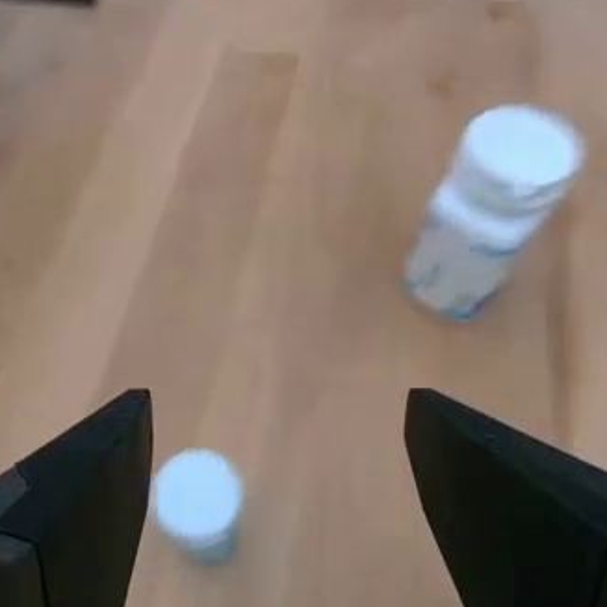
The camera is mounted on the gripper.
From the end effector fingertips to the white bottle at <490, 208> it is 145 millimetres.
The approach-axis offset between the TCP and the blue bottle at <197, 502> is 48 millimetres.
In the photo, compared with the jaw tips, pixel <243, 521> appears lower.
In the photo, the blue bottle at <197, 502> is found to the left of the gripper.
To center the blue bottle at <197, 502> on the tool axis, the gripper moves 17 millimetres left and 56 millimetres down.
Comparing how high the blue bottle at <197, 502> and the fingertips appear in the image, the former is lower.
